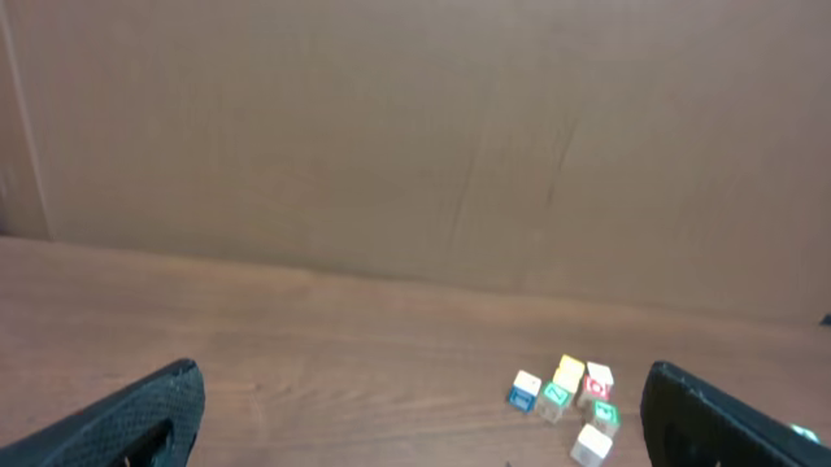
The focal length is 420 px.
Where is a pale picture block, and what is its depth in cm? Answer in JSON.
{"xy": [523, 395], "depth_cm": 51.5}
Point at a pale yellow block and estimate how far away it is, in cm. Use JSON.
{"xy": [566, 380], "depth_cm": 53.7}
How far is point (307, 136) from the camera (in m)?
0.622
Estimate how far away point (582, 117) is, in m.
0.632
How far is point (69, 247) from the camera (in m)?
0.647
